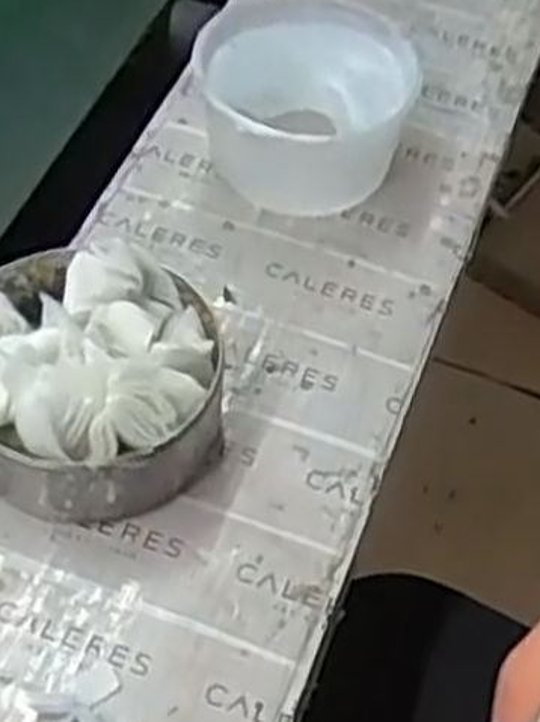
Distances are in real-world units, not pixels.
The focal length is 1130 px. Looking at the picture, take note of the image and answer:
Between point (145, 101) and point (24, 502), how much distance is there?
34.1cm

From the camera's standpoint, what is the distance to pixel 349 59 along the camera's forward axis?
63.0cm

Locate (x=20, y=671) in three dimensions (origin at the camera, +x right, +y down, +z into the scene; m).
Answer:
(-0.102, 0.127, 0.459)

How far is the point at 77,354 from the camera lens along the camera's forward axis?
1.601 ft

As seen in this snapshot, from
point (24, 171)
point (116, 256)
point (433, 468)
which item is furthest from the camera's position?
point (433, 468)

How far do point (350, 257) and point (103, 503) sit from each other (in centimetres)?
20.8

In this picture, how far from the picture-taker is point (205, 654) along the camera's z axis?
465 millimetres

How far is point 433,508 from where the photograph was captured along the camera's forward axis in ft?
5.130

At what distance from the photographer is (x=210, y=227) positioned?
2.027ft

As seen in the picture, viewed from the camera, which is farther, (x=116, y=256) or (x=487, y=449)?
(x=487, y=449)

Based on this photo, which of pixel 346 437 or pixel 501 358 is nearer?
pixel 346 437

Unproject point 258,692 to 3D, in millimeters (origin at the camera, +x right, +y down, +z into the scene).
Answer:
(-5, 137, 458)

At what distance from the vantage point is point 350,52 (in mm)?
632

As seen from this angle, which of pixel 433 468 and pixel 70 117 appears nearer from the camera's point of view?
pixel 70 117

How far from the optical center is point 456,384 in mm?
1641

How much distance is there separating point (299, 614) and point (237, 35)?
326 mm

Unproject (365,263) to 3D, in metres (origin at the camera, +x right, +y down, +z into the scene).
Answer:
(0.051, -0.052, 0.606)

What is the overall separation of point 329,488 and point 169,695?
0.123 metres

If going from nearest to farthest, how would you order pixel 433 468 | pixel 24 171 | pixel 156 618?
pixel 156 618
pixel 24 171
pixel 433 468

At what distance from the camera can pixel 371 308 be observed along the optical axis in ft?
1.932

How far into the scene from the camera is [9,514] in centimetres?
50.1

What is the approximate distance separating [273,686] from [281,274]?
0.747ft

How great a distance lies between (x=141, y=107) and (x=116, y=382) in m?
0.336
